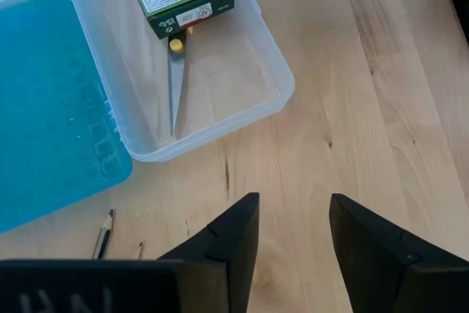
If the photo were flipped upside down, which of the pencil at pixel column 100, row 242 or the blue lid at pixel column 60, row 159 would end up nearer the top edge? the pencil
If you pan a magnifier downward starting at the photo's top edge, which of the pencil at pixel column 100, row 242 or the blue lid at pixel column 60, row 159 does it pass over first? the blue lid
Does a rightward nudge carry the pencil at pixel column 100, row 242 toward the centre or away from the centre of the image? toward the centre
